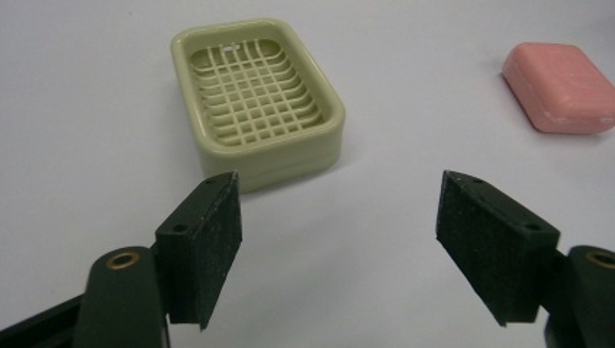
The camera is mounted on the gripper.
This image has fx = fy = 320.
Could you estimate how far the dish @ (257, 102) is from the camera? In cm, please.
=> That's 20.1 centimetres.
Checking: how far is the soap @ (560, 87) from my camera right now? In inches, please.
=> Looks like 8.4 inches.
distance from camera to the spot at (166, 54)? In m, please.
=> The depth is 0.252 metres.
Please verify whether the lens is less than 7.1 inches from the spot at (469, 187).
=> Yes
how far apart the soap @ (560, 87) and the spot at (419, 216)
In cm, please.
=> ~14.2 centimetres
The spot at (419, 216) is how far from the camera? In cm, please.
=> Depth: 17.9 centimetres.
